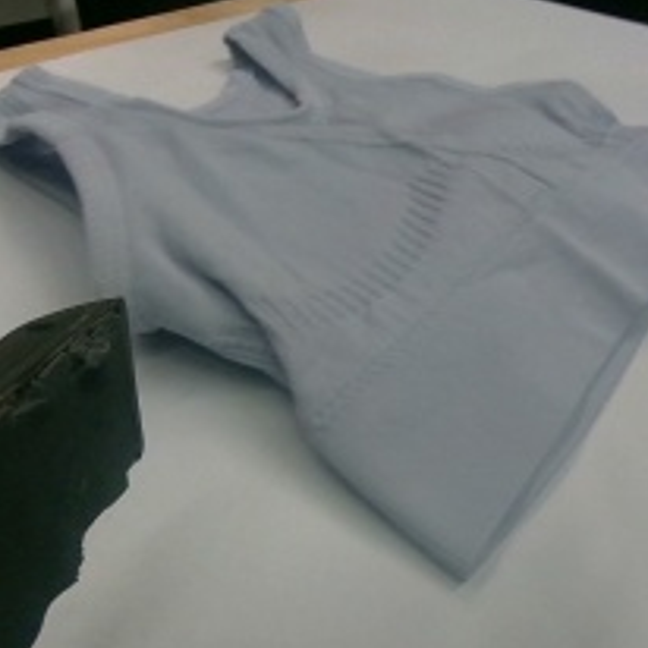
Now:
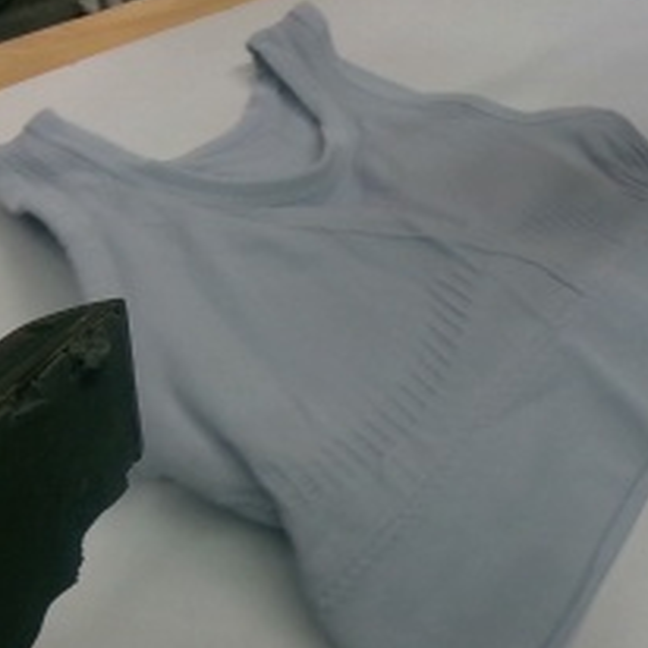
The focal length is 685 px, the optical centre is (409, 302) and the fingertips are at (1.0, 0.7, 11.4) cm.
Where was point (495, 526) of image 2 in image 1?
[484, 369]
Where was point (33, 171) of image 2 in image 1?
[20, 112]
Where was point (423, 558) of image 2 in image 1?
[414, 386]
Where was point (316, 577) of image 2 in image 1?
[309, 398]
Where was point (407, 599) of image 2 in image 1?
[400, 421]
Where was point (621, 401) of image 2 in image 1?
[597, 272]
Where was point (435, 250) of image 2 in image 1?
[412, 153]
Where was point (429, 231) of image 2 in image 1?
[406, 138]
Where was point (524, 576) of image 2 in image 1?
[516, 412]
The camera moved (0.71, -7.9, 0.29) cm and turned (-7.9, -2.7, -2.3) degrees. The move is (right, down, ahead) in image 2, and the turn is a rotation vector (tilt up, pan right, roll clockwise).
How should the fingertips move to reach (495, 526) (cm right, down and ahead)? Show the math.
Same point in image 1: (484, 369)
Lens distortion: small
Without the rotation = (484, 369) rotated by (7.9, 2.7, 2.3) degrees = (516, 278)
Shift in y = 278 - 526 = -248 px
Pixels from centre = 278 - 302 = -24 px
Depth = (focal length * move down - pixels from centre * move ahead) / shift = (685 * (-7.9) - (-24) * 0.29) / (-248) = (-5411.5 - (-6.96)) / (-248) = -5404.54 / (-248) = 21.8 cm
Right of the camera = (x - centre x) * depth / focal length = (495 - 409) * 21.8 / 685 = 2.7 cm
Down from the camera = (y - centre y) * depth / focal length = (526 - 302) * 21.8 / 685 = 7.1 cm
From the fingertips = (right, down, depth) - fingertips = (2.7, 7.1, 21.8) - (1.0, 0.7, 11.4) = (1.7, 6.4, 10.4) cm
Between the fingers? no
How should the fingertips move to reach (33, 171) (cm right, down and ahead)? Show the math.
Same point in image 1: (20, 112)
Lens distortion: small
Without the rotation = (20, 112) rotated by (7.9, 2.7, 2.3) degrees = (53, -4)
Shift in y = -4 - 171 = -175 px
Pixels from centre = -4 - 302 = -306 px
Depth = (focal length * move down - pixels from centre * move ahead) / shift = (685 * (-7.9) - (-306) * 0.29) / (-175) = (-5411.5 - (-88.74)) / (-175) = -5322.76 / (-175) = 30.4 cm
Right of the camera ~ -16.9 cm
Down from the camera ~ -5.9 cm
From the fingertips = (right, down, depth) - fingertips = (-16.9, -5.9, 30.4) - (1.0, 0.7, 11.4) = (-17.9, -6.6, 19.0) cm
Between the fingers? no
